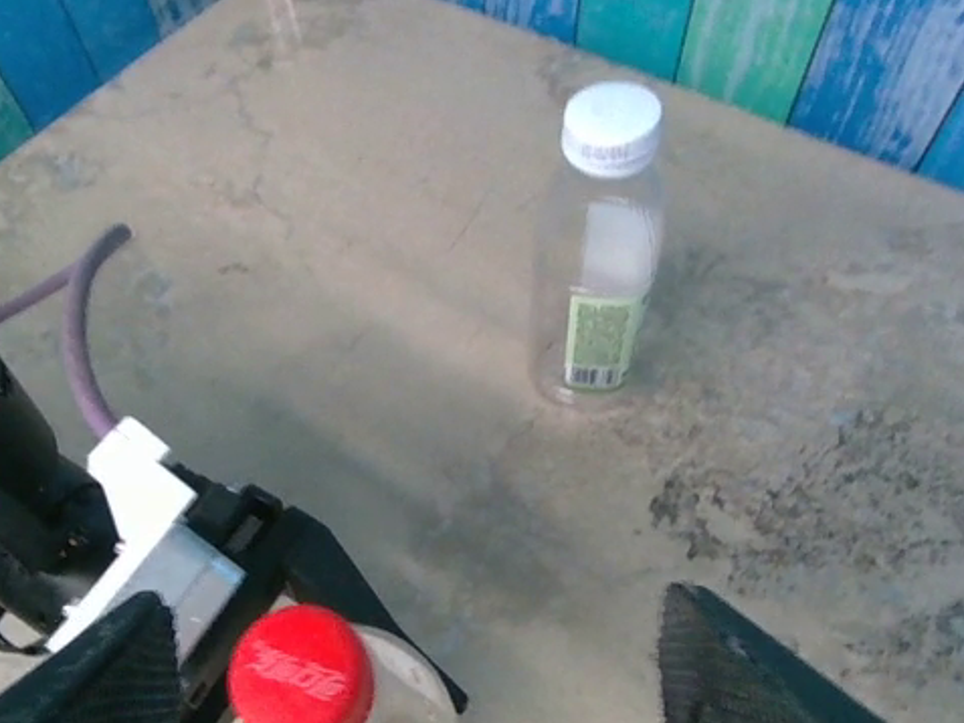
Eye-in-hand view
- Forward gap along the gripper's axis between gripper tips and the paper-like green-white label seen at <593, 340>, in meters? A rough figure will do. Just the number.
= 0.29
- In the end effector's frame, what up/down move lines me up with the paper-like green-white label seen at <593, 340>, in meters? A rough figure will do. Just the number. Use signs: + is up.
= -0.11
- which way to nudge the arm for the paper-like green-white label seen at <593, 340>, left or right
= right
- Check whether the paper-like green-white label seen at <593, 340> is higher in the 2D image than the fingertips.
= yes
